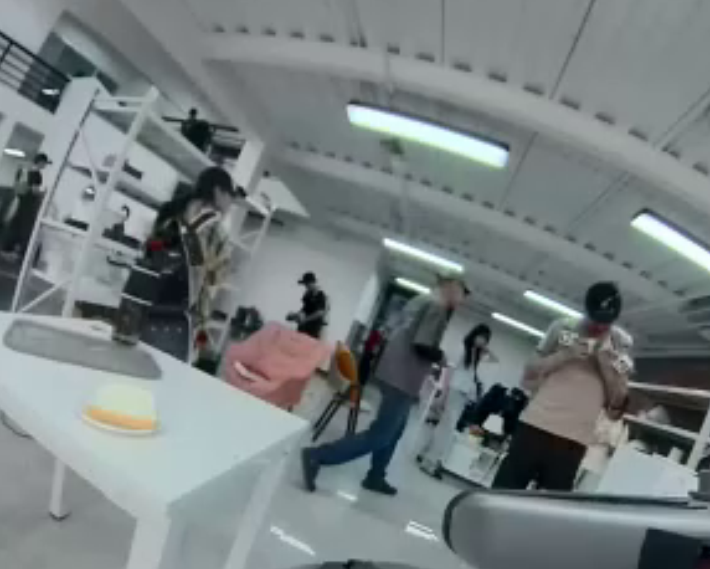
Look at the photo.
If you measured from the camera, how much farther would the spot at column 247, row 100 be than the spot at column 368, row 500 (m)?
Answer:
Approximately 1.44 m.
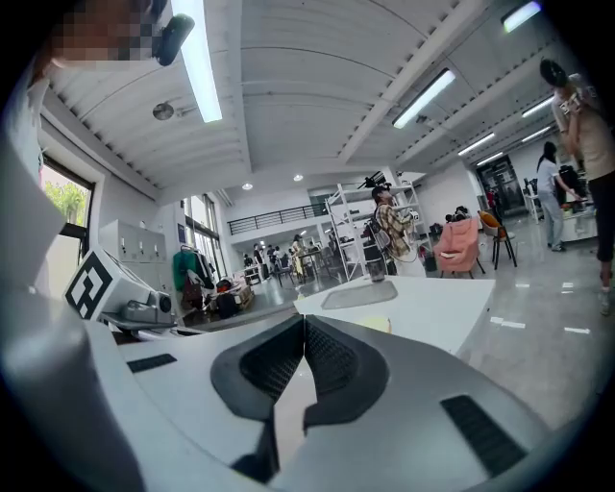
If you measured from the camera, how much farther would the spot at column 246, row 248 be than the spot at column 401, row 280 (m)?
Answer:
Approximately 4.02 m.
